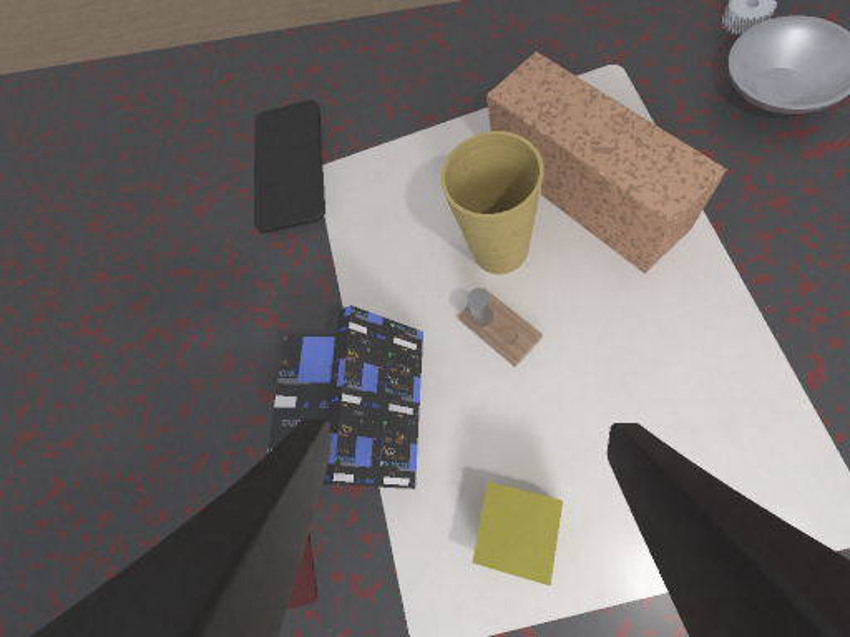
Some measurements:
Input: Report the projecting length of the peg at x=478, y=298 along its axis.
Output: 4.3 centimetres.
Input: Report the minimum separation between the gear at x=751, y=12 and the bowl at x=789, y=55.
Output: 1.8 centimetres.
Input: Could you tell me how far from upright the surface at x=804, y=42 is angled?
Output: 46 deg.
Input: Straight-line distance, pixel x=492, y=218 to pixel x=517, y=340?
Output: 11.8 centimetres.
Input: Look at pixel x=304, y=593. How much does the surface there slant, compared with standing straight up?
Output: 90 deg.
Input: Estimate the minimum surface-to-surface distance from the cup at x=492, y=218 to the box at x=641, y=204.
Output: 3.2 centimetres.
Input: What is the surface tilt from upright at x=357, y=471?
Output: 32 deg.
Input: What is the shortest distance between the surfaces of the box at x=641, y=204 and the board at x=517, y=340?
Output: 9.9 centimetres.
